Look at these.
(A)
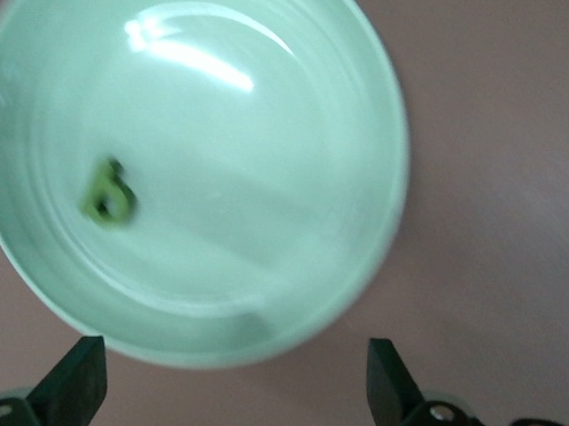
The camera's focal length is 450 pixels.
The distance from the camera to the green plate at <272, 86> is 20.5 cm.
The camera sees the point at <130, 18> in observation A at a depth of 20.0 cm.
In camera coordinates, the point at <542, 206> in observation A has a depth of 20.9 cm.
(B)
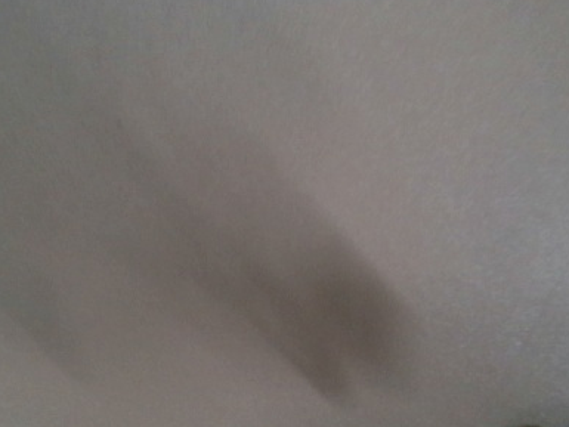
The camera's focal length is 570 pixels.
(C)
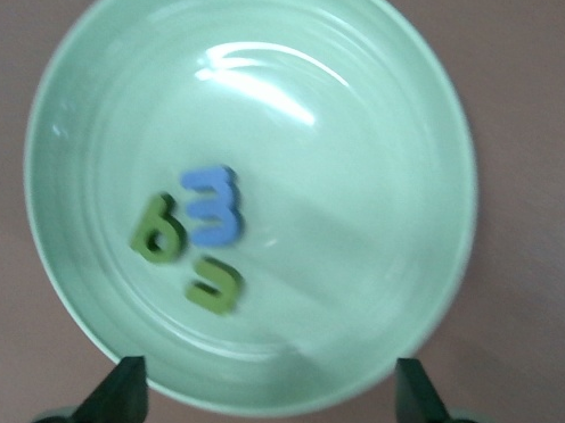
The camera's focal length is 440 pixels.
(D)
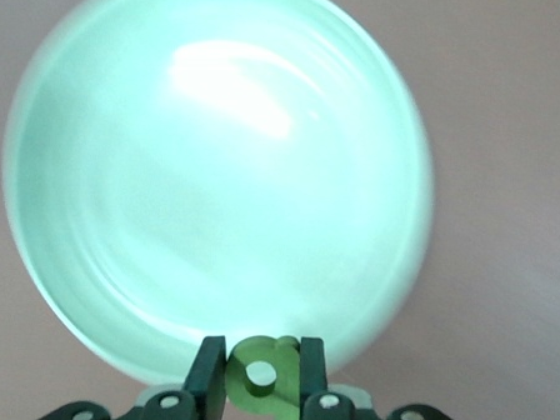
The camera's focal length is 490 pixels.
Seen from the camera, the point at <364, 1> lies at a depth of 23.3 cm.
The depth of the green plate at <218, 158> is 24.6 cm.
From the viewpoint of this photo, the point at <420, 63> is 23.3 cm away.
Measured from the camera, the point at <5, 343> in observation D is 27.3 cm away.
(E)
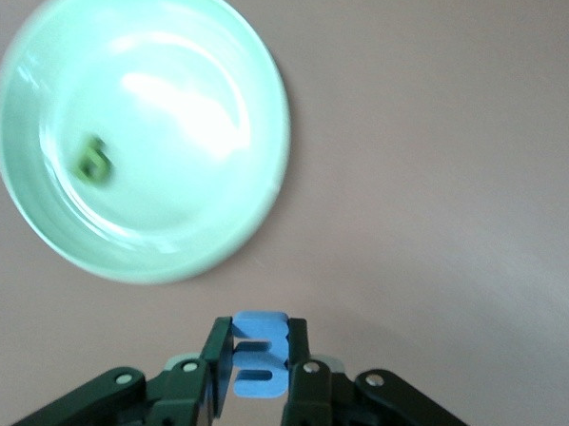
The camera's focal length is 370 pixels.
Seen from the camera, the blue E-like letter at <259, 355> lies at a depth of 14.9 cm.
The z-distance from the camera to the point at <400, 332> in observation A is 22.8 cm.
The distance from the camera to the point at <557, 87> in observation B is 16.8 cm.
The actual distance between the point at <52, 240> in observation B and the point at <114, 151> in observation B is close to 3.7 cm.
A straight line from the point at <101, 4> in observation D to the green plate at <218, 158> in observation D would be 8.9 cm long.
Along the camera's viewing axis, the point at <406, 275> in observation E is 25.4 cm out.
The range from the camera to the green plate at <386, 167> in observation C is 19.2 cm.
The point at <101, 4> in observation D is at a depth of 22.5 cm.
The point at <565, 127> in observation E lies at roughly 24.0 cm from the camera.
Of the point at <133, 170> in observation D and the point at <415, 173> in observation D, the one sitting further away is the point at <133, 170> in observation D.
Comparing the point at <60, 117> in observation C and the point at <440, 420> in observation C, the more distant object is the point at <60, 117> in observation C.
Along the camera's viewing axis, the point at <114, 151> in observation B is 18.5 cm out.
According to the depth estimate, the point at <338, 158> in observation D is 23.8 cm from the camera.
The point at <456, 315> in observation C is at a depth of 19.9 cm.
